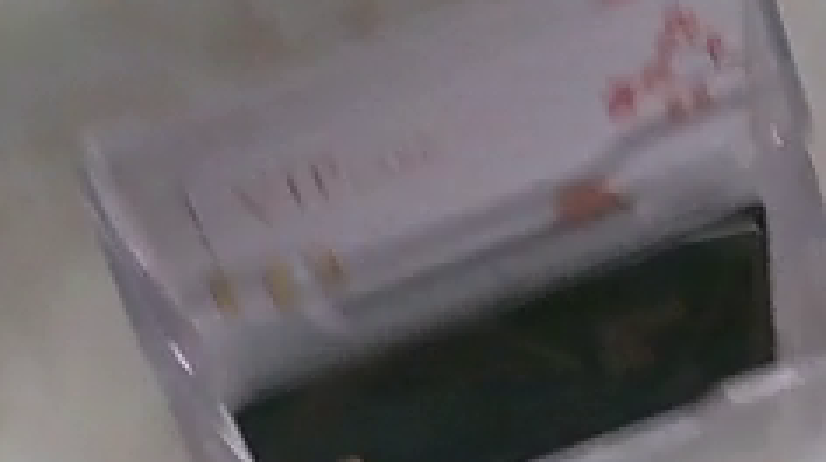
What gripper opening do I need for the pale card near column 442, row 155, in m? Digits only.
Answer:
0.036
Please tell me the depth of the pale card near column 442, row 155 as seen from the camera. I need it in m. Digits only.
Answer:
0.201
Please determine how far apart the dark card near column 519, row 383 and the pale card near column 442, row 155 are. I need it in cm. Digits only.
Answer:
3.7
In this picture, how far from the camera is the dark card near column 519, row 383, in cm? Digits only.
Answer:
21.1
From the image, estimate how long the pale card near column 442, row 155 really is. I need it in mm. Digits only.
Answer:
85
